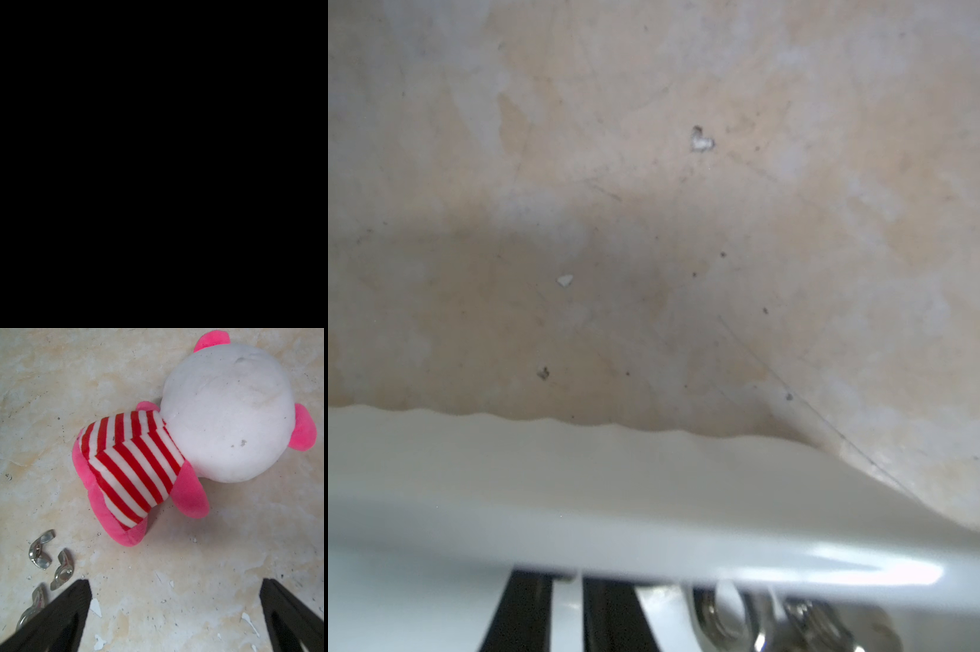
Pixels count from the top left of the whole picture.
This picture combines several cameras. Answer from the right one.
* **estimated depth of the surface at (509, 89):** 9.2 cm.
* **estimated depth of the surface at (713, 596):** 10.9 cm.
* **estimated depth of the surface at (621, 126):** 9.6 cm.
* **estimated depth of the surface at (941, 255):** 10.9 cm.
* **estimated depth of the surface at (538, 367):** 9.9 cm.
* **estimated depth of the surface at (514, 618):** 6.3 cm.
